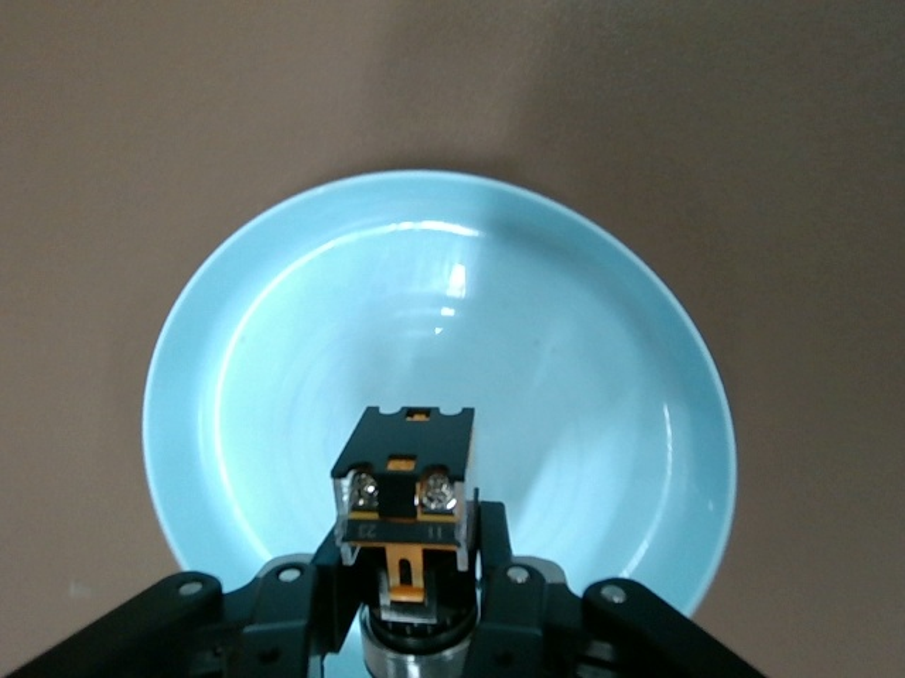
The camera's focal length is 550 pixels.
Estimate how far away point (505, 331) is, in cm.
16.7
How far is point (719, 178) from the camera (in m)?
0.157
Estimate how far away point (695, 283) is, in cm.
16.4
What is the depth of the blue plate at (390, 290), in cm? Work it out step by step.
Real span ≈ 17.6 cm
Edge pixels: (150, 370), (725, 400)
Span in pixels = sqrt((725 - 150)^2 + (400 - 370)^2) = 576 px
Distance from the camera = focal length * real span / span in pixels = 550 * 17.6 / 576 = 16.8 cm
